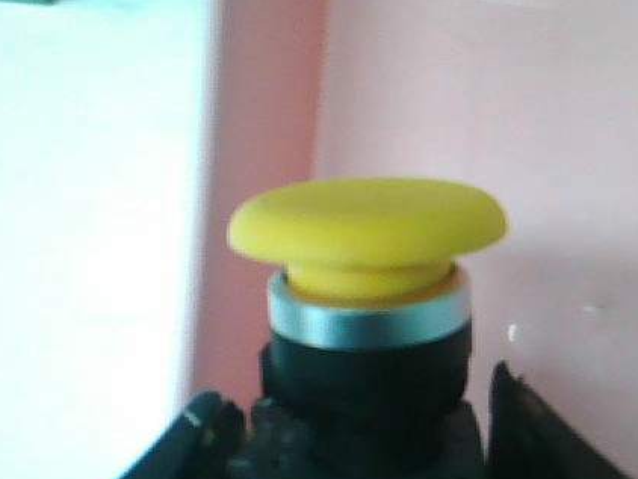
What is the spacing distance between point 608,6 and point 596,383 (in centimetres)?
13.7

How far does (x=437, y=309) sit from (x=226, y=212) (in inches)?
4.39

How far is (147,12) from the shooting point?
12.01 inches

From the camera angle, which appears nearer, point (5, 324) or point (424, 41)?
point (424, 41)

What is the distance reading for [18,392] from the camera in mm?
303

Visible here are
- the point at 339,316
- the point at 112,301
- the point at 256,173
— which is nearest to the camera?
the point at 339,316

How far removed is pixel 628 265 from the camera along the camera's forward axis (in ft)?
0.861

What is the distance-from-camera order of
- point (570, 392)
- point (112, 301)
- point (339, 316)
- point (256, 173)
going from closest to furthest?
point (339, 316) < point (256, 173) < point (570, 392) < point (112, 301)

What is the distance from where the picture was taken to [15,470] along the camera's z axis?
301 millimetres

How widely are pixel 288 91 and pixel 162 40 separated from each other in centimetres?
9.0

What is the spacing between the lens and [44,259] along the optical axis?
306mm

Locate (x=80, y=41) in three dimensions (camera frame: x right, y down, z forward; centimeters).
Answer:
(-9.7, -8.1, 31.0)

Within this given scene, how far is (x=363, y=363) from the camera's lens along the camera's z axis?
9.2 cm

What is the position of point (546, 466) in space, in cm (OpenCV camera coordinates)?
(2.6, 2.6, 8.6)

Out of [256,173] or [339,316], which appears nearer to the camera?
[339,316]

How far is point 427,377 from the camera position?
9.4 centimetres

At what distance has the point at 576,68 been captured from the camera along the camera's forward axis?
271 millimetres

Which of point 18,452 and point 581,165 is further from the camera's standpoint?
point 18,452

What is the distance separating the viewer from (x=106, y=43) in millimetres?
307

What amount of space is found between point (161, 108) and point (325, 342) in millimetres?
228

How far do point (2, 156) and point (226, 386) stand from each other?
173 millimetres

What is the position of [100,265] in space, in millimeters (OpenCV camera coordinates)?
(-87, 10, 301)

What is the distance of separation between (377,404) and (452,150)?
196 millimetres
